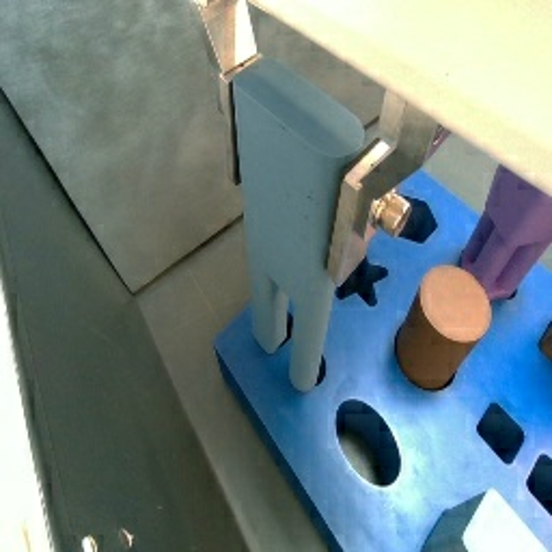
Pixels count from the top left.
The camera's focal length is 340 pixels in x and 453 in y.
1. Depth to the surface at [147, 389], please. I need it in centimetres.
23.9 cm
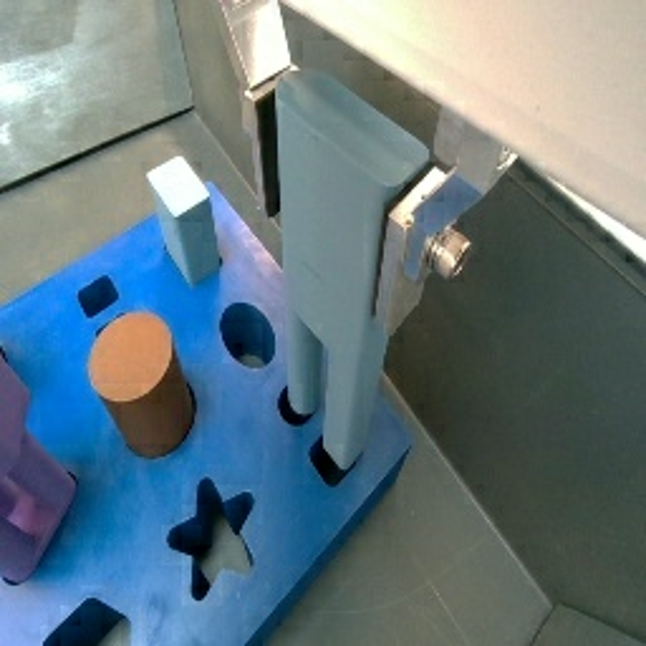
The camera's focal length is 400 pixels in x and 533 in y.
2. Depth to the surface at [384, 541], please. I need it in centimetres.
25.6 cm
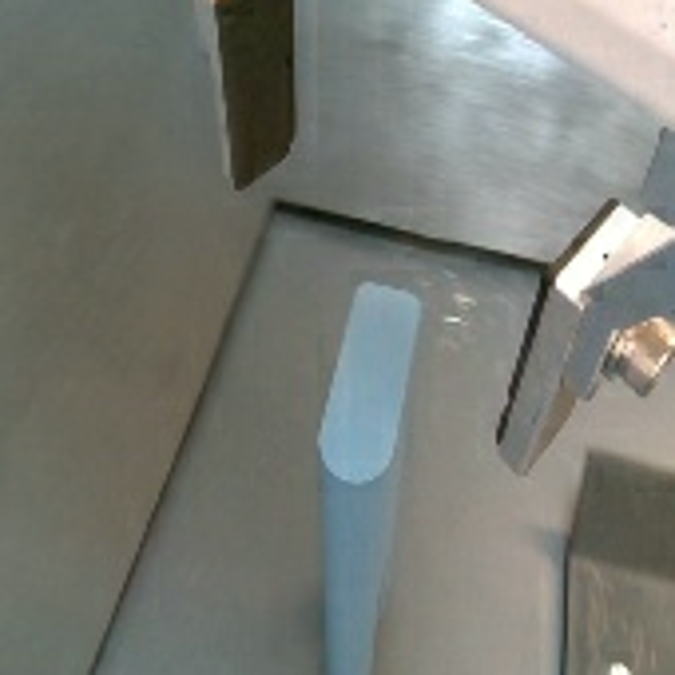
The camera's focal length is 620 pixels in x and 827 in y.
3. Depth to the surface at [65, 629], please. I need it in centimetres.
26.7 cm
